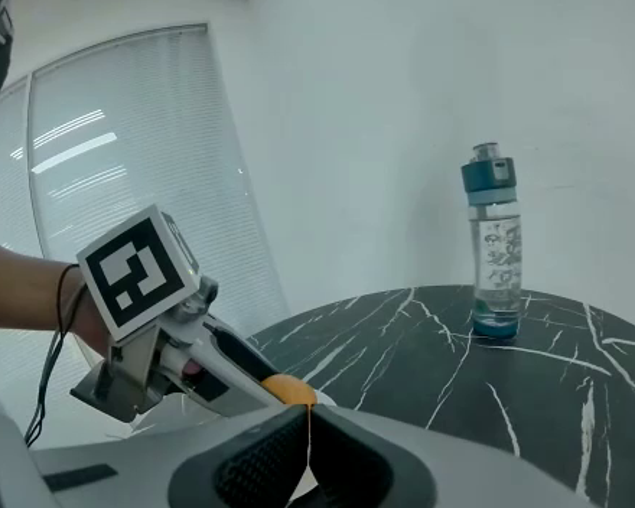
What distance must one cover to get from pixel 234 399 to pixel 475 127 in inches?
26.22

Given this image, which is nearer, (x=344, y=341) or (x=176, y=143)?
(x=344, y=341)

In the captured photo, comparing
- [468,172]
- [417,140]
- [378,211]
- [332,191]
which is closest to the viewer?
[468,172]

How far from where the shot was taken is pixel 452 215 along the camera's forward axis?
522 millimetres

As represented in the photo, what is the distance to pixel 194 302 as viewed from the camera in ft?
0.494

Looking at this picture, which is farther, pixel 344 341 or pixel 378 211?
pixel 378 211

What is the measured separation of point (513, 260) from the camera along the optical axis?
23.4 cm

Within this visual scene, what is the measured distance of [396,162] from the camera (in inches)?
24.89

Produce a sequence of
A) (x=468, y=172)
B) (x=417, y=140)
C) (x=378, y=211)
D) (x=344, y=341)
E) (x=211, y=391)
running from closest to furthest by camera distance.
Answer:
(x=211, y=391) → (x=468, y=172) → (x=344, y=341) → (x=417, y=140) → (x=378, y=211)

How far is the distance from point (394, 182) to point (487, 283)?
46.2 centimetres

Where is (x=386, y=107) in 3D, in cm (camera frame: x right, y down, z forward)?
(20.4, -45.2, 61.2)

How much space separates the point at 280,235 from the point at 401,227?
68.0 cm

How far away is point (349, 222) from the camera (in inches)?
31.98

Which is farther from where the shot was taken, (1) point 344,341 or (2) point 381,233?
(2) point 381,233

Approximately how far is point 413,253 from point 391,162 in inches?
11.17

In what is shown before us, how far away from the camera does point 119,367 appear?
0.327 ft

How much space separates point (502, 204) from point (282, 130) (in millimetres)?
1007

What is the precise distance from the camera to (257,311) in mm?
1159

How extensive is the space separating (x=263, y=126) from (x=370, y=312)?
1.098 m

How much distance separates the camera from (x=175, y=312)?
0.128 m

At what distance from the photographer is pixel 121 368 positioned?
10.0 centimetres

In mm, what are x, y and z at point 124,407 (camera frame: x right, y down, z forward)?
(-148, 108, 105)

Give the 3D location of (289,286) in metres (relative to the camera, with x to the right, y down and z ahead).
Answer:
(-0.157, 0.178, 1.197)
